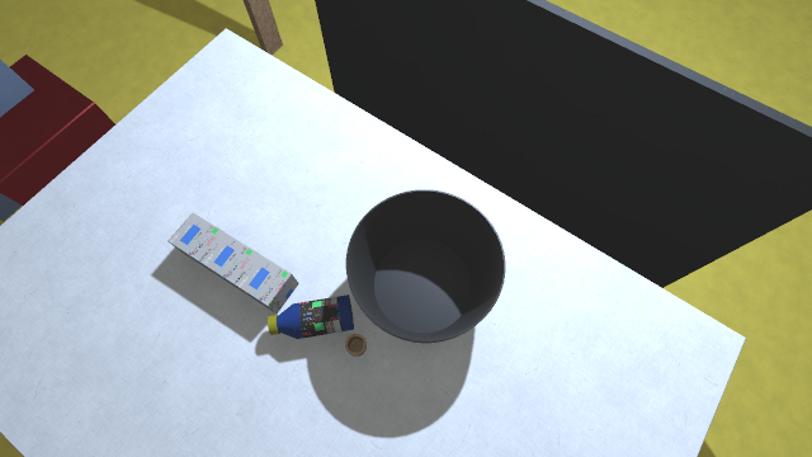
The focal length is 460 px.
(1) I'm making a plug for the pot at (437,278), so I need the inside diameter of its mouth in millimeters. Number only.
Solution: 225
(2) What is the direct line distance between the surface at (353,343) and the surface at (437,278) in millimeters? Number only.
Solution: 175
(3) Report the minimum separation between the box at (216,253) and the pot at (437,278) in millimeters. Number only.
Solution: 102
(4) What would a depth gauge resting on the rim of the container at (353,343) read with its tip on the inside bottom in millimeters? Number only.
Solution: 19
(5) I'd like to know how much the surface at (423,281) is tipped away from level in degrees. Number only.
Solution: 0
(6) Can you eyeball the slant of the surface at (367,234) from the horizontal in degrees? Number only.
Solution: 79
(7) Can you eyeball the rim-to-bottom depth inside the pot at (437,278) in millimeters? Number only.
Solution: 124
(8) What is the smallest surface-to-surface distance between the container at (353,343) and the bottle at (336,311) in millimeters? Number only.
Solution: 7
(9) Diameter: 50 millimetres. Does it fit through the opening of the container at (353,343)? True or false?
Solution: False.
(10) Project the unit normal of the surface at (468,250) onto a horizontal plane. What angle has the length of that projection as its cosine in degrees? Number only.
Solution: 20
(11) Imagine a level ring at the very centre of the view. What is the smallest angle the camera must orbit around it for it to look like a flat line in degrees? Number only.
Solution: 67
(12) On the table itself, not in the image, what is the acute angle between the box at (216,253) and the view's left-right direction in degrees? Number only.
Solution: 31
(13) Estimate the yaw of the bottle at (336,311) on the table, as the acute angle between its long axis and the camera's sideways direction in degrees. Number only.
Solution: 10
